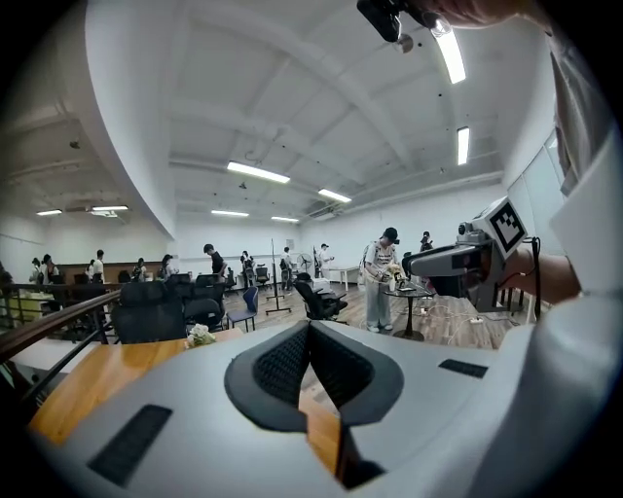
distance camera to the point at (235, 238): 17.6 feet.
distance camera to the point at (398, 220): 13.2 feet.
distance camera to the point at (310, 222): 21.7 feet.
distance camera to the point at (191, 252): 14.2 feet.
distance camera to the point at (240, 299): 14.3 feet.
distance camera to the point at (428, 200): 11.1 feet.
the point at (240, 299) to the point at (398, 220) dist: 18.2 feet.
